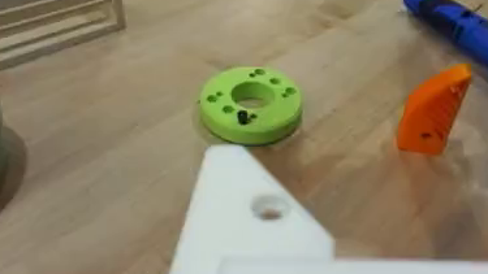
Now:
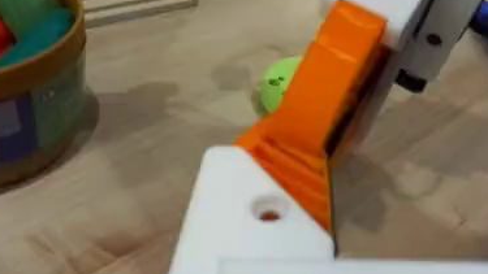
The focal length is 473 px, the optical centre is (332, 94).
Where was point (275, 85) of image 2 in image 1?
[213, 101]
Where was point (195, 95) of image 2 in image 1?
[132, 123]
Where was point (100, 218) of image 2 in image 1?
[40, 271]
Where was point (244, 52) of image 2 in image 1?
[179, 71]
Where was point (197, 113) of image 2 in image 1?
[135, 142]
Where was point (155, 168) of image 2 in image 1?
[95, 207]
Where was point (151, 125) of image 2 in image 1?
[87, 162]
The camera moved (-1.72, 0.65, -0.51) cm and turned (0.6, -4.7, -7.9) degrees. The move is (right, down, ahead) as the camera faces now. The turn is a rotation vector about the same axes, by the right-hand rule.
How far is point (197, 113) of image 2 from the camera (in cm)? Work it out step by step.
In image 1: (135, 142)
Lens distortion: small
With the camera's turn undone = (135, 142) rotated by (-0.6, 4.7, 7.9) degrees = (174, 121)
Shift in x = 174 - 197 = -23 px
Pixels from centre = 174 - 332 = -158 px
Depth = (focal length * move right - pixels from centre * move ahead) / shift = (473 * (-1.72) - (-158) * (-0.51)) / (-23) = (-813.56 - 80.58) / (-23) = -894.14 / (-23) = 38.9 cm
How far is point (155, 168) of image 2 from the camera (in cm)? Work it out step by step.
In image 1: (95, 207)
Lens distortion: small
With the camera's turn undone = (95, 207) rotated by (-0.6, 4.7, 7.9) degrees = (128, 178)
Shift in x = 128 - 155 = -27 px
Pixels from centre = 128 - 332 = -204 px
Depth = (focal length * move right - pixels from centre * move ahead) / shift = (473 * (-1.72) - (-204) * (-0.51)) / (-27) = (-813.56 - 104.04) / (-27) = -917.6 / (-27) = 34.0 cm
